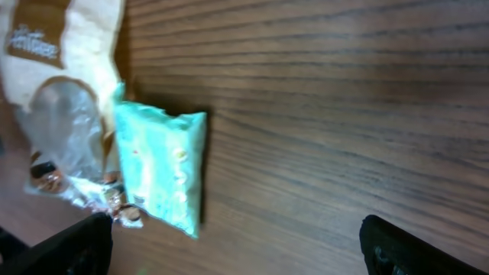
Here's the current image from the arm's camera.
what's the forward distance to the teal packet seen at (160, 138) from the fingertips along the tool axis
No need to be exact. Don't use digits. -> eight centimetres
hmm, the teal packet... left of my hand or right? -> left
